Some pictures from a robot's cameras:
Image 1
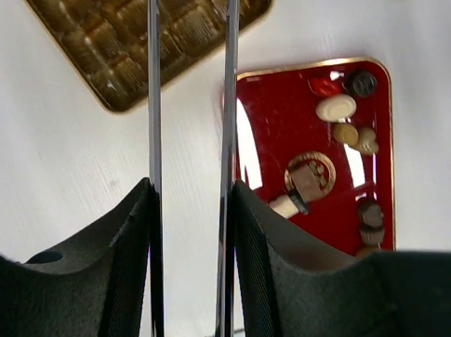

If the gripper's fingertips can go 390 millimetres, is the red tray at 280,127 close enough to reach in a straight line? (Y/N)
Y

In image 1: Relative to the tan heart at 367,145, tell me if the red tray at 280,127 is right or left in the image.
left

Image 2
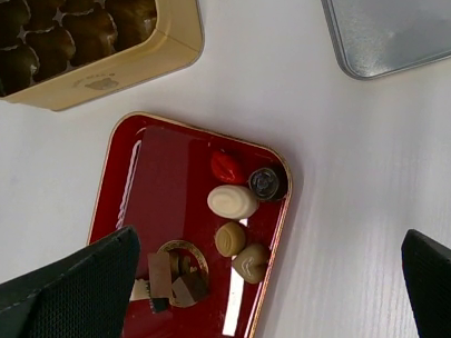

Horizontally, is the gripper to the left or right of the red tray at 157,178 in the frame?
right

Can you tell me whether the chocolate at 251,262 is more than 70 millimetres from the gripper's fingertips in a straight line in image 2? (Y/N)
Y

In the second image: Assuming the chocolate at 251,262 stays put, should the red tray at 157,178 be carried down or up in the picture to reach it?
down

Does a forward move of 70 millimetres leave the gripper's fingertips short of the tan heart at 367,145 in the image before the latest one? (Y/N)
Y

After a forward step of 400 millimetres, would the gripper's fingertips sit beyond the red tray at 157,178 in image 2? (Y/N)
Y

